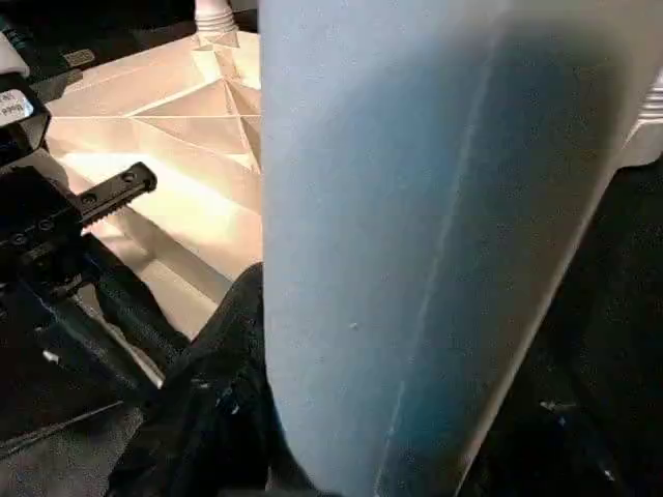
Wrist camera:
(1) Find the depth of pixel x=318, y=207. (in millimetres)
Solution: 49 mm or so.
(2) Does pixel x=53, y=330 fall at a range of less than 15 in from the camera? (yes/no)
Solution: Yes
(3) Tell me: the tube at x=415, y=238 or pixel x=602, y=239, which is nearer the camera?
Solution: That would be the tube at x=415, y=238.
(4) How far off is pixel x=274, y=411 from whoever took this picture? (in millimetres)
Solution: About 72 mm from the camera.
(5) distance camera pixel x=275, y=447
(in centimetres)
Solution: Somewhere near 7.4 cm.
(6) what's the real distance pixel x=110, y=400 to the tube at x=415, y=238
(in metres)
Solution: My estimate is 0.195 m.
